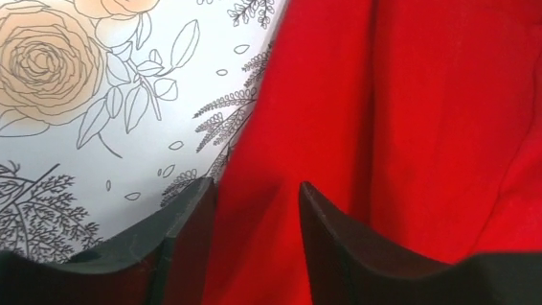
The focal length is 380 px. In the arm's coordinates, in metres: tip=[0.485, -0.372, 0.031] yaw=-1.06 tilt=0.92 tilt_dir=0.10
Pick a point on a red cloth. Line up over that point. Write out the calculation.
Red cloth: at (416, 90)
Going straight down, the gripper lands at: (248, 185)
Gap right in the image ≈ 0.077 m
Gap up in the image ≈ 0.041 m
Image right, in the arm's axes = (cos(yaw), sin(yaw)) = (cos(-1.06), sin(-1.06)) = (0.489, -0.872)
Image up, in the arm's axes = (-sin(yaw), cos(yaw)) = (0.872, 0.489)
Move = gap right × image right + gap up × image up = 0.077 × (0.489, -0.872) + 0.041 × (0.872, 0.489) = (0.073, -0.047) m
New position = tip + move = (0.485, -0.372) + (0.073, -0.047) = (0.558, -0.419) m
Length of the move = √(0.073² + (-0.047)²) = 0.087 m
Lined up to begin with (within 0.02 m)? 0.087 ≥ 0.02, so no
